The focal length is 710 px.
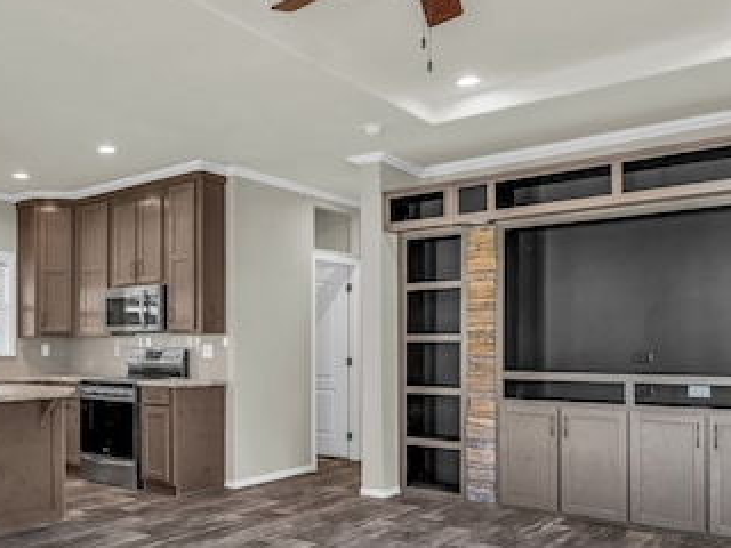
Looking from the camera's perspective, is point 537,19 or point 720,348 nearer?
point 537,19

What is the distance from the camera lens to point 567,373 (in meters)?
5.57

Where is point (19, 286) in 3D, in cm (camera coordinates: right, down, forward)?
(-345, 11, 661)

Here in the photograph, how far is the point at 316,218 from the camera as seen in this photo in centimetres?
781

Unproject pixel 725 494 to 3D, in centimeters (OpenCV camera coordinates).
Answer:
(220, 140, 490)

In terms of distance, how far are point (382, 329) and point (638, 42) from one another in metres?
2.63

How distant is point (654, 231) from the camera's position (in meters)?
5.53

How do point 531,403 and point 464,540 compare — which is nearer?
point 464,540

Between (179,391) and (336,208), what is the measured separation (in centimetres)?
275

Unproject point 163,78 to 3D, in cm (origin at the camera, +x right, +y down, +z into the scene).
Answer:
(-115, -110, 396)

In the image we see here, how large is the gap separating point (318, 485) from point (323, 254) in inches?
93.6

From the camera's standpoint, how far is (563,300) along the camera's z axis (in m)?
5.80

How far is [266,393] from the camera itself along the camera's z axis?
621 cm

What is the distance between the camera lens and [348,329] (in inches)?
299

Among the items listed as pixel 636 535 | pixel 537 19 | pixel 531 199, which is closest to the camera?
pixel 537 19

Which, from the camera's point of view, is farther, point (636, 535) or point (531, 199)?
point (531, 199)

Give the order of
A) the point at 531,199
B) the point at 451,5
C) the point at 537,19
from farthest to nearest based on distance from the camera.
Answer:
the point at 531,199, the point at 537,19, the point at 451,5

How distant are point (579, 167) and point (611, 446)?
1963 millimetres

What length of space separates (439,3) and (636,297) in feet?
10.7

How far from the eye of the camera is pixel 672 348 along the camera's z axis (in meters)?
5.37

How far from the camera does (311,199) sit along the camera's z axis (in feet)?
23.0

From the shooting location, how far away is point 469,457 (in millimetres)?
5687

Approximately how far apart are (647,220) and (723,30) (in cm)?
168
